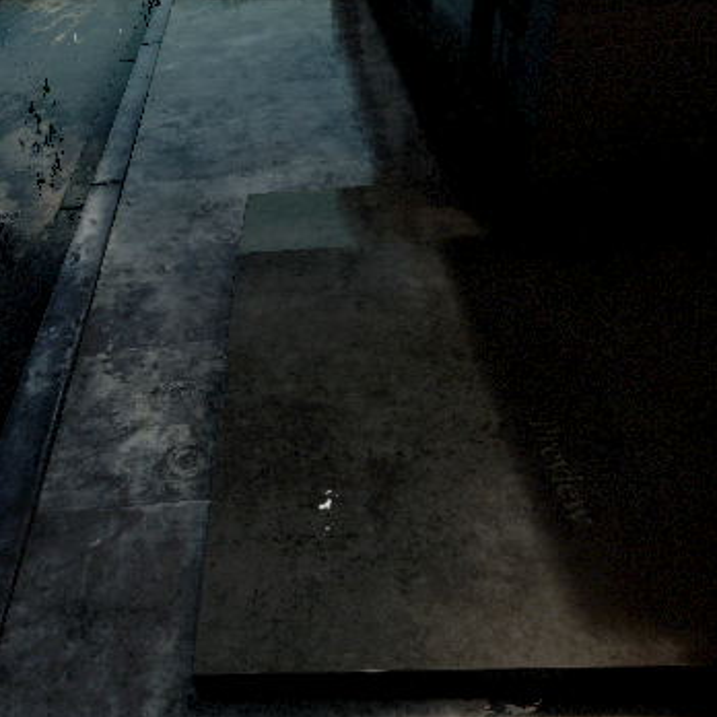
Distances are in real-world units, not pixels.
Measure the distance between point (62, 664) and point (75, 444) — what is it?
1343 millimetres

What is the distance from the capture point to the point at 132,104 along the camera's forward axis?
27.0ft

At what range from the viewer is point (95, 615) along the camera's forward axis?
9.02 ft

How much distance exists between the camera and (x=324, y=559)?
276cm

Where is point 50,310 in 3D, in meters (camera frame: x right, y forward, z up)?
(-2.27, 4.60, 0.36)

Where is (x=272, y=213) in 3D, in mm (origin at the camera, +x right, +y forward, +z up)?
(-750, 5595, 1220)

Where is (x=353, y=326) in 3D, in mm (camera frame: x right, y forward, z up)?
(-54, 4085, 188)

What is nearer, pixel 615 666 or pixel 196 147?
pixel 615 666

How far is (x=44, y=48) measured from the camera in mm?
11873

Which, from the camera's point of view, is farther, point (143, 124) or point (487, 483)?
point (143, 124)

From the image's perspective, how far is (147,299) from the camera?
474 centimetres

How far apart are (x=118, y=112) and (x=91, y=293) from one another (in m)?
4.21

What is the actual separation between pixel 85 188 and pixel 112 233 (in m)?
1.62

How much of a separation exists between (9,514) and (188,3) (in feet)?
41.5

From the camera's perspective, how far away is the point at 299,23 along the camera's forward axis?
11.2 metres

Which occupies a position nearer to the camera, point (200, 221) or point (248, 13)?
point (200, 221)

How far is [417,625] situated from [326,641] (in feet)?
1.17

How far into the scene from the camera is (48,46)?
39.3ft

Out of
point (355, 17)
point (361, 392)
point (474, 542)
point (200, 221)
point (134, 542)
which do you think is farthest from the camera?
point (355, 17)

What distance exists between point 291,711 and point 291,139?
6.00 m

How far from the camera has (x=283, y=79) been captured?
884 centimetres

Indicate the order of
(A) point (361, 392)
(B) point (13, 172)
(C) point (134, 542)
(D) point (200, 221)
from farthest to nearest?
(B) point (13, 172) → (D) point (200, 221) → (A) point (361, 392) → (C) point (134, 542)

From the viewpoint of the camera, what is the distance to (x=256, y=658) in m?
2.41
